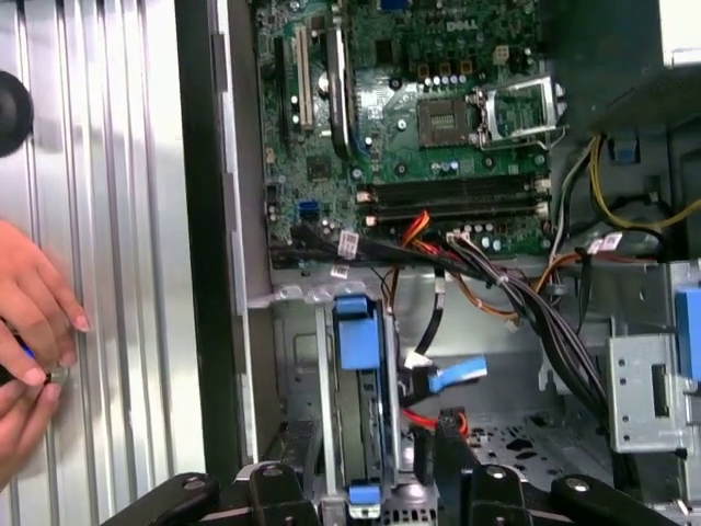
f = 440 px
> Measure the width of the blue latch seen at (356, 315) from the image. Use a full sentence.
In reality, the blue latch seen at (356, 315) is 2.3 centimeters wide.
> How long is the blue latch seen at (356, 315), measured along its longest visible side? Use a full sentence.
From one end to the other, the blue latch seen at (356, 315) is roughly 4.1 centimeters.
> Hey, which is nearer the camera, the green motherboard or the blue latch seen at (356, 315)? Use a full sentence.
In the comparison between the green motherboard and the blue latch seen at (356, 315), the closer to the camera is the blue latch.
